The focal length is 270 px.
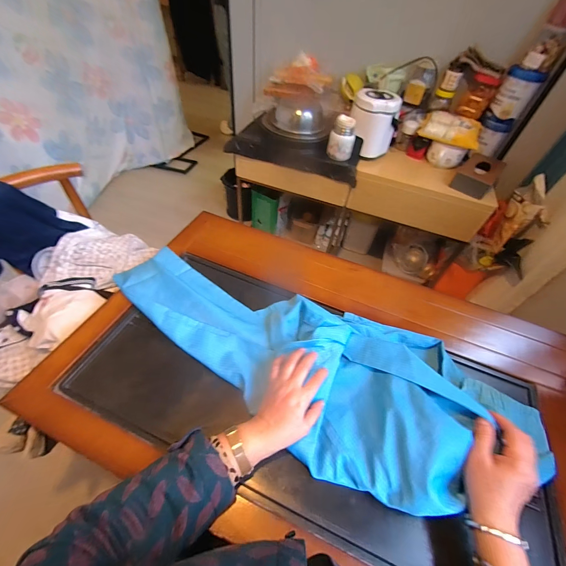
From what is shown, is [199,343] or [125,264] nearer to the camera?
[199,343]

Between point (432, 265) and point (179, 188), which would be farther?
point (179, 188)

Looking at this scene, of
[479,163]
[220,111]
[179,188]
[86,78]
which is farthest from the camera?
[220,111]

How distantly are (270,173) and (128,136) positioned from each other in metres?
0.887

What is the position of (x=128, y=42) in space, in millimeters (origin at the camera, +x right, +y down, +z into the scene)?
(-676, -1050, 1199)

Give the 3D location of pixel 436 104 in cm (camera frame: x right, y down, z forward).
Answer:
(54.4, -63.5, 97.4)

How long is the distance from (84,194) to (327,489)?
1543 mm

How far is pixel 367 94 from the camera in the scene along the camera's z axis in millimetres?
892

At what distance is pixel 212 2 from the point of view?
4.439ft

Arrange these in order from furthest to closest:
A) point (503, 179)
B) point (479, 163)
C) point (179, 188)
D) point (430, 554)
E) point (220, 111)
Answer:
point (220, 111) > point (179, 188) > point (503, 179) > point (479, 163) > point (430, 554)

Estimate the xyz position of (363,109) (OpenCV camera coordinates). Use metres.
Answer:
(0.257, -0.558, 0.883)

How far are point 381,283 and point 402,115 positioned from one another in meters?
0.729

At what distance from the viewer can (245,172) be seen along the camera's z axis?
108.0 centimetres

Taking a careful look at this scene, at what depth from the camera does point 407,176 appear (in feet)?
3.404

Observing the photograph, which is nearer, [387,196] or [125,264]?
[125,264]

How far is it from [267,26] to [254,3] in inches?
2.85

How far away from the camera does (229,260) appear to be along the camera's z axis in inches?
24.56

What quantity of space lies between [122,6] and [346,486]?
5.804ft

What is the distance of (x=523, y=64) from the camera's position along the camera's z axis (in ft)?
2.630

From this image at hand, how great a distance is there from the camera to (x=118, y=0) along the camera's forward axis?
111.0 centimetres

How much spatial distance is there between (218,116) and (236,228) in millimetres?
1558

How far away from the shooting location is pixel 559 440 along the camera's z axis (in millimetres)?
436

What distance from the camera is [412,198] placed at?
39.46 inches
